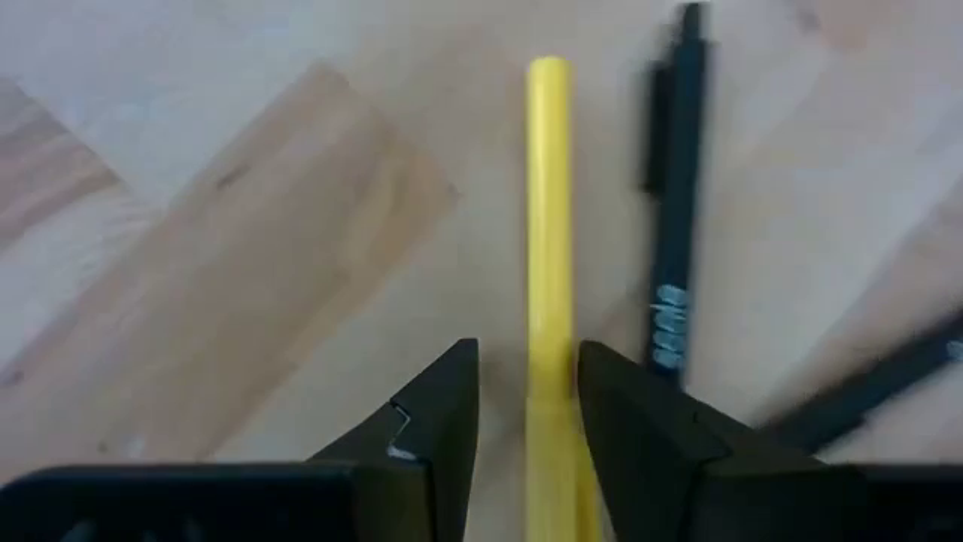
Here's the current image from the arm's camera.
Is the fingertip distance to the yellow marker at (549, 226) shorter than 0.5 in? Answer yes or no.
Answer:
no
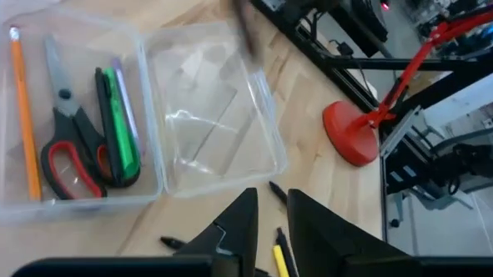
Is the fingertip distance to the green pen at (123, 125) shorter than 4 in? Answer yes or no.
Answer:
no
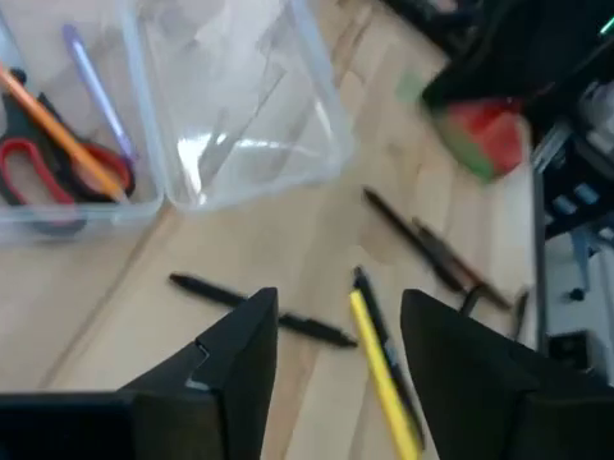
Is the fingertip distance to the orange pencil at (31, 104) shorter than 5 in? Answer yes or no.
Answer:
no
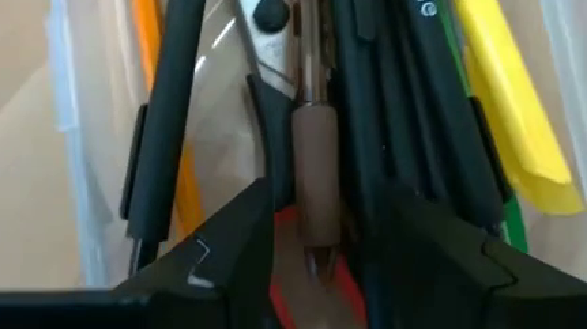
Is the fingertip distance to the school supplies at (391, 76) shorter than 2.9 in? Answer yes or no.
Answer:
yes
